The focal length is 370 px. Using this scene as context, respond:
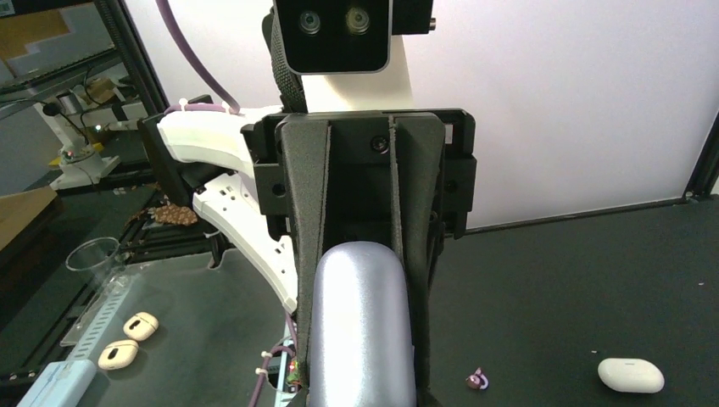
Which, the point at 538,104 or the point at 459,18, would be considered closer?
the point at 459,18

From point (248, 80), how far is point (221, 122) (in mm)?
290

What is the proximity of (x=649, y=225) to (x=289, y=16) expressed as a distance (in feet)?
2.597

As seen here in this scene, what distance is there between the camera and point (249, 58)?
595mm

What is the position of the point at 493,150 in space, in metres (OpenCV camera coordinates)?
(0.267, -0.104, 0.705)

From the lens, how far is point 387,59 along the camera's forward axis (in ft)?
0.456

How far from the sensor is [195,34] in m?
0.572

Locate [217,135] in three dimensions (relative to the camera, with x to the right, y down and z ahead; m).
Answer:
(-0.136, -0.069, 0.362)

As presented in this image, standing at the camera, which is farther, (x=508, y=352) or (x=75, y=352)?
(x=75, y=352)

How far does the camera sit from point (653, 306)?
535mm

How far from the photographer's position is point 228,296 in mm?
674

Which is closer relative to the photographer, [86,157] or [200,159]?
[200,159]

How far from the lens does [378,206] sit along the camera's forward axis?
0.519ft

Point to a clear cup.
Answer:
(89, 254)

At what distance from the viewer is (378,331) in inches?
3.50

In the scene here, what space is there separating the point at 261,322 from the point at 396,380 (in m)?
0.575

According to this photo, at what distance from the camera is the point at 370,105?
170 mm

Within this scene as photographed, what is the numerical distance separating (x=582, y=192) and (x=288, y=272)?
659 millimetres
